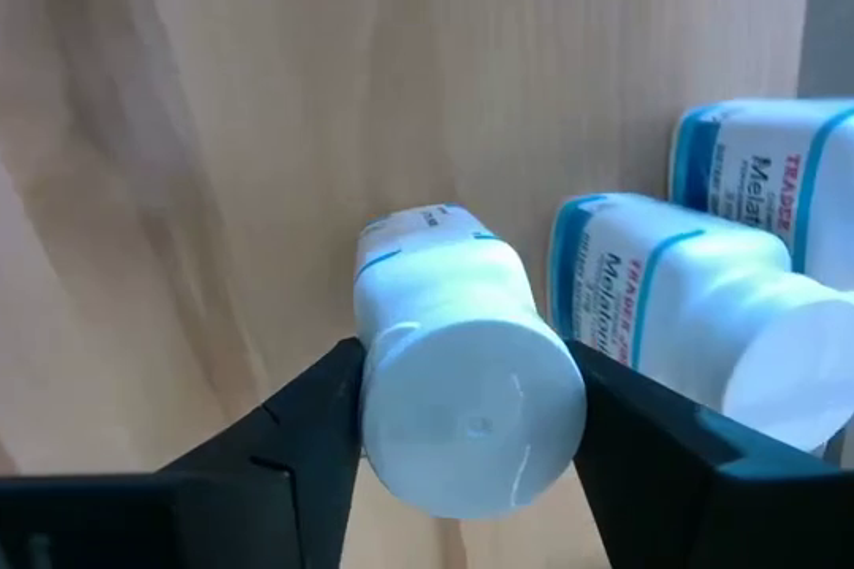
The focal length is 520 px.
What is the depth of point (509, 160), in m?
0.166
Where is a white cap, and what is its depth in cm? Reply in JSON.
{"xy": [472, 385], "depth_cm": 8.7}
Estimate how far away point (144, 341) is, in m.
0.205
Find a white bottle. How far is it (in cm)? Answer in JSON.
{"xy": [677, 294], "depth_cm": 11.6}
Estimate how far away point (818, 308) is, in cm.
9.9
